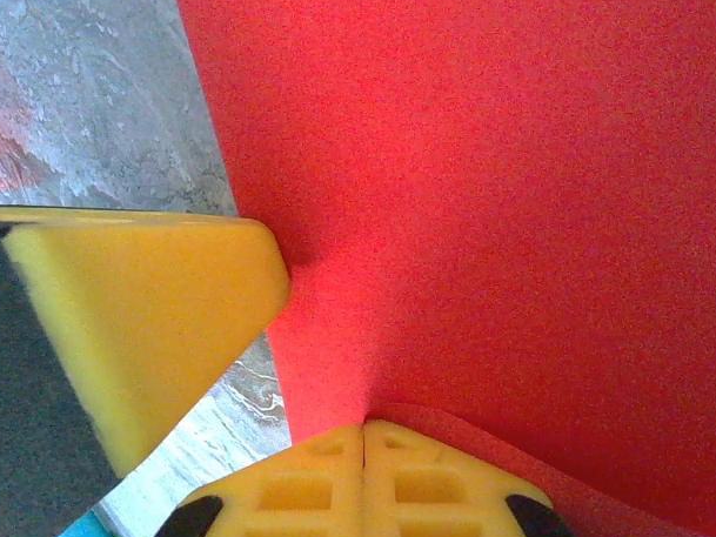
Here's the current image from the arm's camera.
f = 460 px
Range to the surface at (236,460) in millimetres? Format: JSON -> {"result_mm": 141}
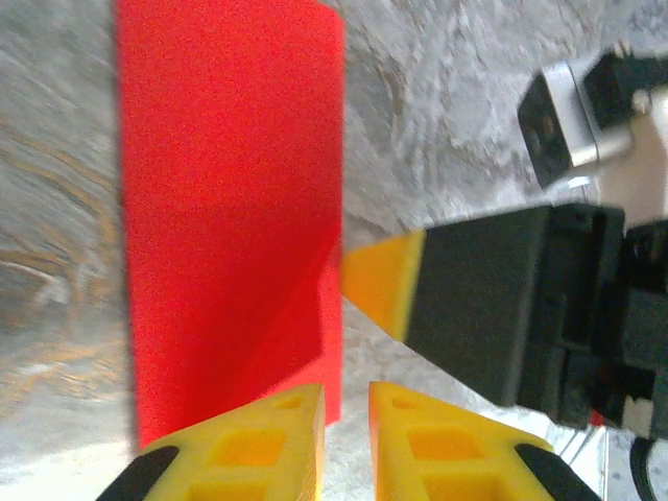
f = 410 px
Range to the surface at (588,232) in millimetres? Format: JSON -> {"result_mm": 119}
